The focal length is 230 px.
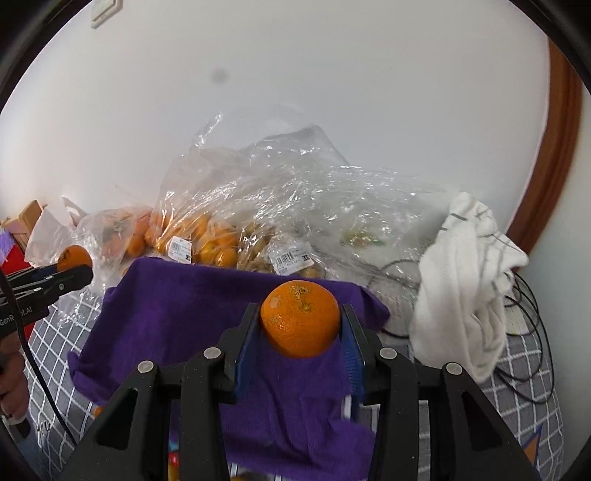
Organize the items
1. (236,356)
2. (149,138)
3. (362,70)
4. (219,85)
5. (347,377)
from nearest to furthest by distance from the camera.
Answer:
(236,356) → (347,377) → (362,70) → (219,85) → (149,138)

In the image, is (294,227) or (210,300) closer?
(210,300)

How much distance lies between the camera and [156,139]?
30.0 centimetres

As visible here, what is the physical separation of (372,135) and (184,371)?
1.077ft

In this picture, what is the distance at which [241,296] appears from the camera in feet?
0.907

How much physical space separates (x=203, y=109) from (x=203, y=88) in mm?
35

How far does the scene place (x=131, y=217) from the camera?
0.348 m

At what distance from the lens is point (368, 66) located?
0.212m

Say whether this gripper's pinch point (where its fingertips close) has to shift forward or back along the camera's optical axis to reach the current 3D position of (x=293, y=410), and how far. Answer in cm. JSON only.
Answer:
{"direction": "forward", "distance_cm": 5.1}

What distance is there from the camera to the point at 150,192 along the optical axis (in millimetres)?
371

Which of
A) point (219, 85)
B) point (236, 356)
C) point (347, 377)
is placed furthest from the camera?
point (219, 85)

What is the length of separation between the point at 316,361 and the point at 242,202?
24.3cm

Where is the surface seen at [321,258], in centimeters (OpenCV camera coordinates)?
(2.7, 0.8, 28.8)

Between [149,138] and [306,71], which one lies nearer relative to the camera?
[306,71]

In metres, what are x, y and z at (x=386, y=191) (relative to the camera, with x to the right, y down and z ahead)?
(0.116, -0.082, 0.286)

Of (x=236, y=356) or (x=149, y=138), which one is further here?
(x=149, y=138)

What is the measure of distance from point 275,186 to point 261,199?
29 millimetres

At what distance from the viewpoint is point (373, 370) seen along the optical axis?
6.9 cm

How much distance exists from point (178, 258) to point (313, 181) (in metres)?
0.235

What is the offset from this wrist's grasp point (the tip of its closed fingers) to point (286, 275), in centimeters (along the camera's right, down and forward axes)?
(-1.8, -0.9, 14.2)

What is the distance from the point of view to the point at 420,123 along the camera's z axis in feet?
0.828

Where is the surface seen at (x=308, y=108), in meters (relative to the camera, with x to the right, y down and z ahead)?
(0.012, -0.193, 0.264)

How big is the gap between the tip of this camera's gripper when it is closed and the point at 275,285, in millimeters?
142

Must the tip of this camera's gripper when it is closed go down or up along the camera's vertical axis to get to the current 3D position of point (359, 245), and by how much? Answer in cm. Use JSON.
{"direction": "up", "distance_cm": 4.5}

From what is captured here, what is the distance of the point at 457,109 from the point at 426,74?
0.069 metres

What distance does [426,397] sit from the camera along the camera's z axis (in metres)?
0.061

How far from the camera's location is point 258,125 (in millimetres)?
283
